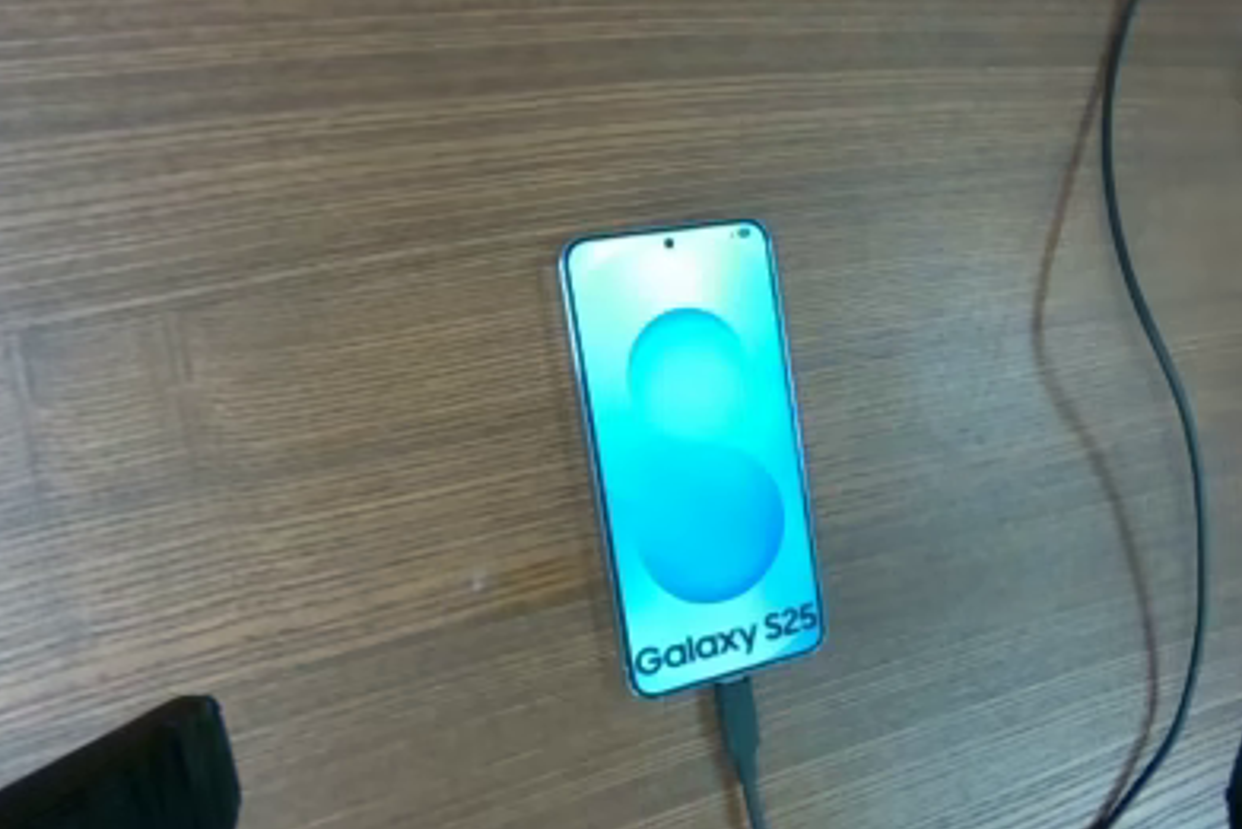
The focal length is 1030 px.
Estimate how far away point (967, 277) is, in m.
0.382
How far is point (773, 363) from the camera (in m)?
0.339
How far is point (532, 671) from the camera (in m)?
0.316
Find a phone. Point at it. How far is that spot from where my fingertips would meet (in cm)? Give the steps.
Where the fingertips would meet: at (732, 752), depth ~ 9.5 cm
Phone: at (671, 303), depth ~ 32.5 cm
Ahead = object depth - fingertip depth = 32.5 - 9.5 = 23.0 cm
Right of the fingertips ~ -2.1 cm
Down from the fingertips ~ -6.0 cm
Total distance = sqrt(ahead**2 + right**2 + down**2) = sqrt(23.0**2 + (-2.1)**2 + (-6.0)**2) = 23.9 cm
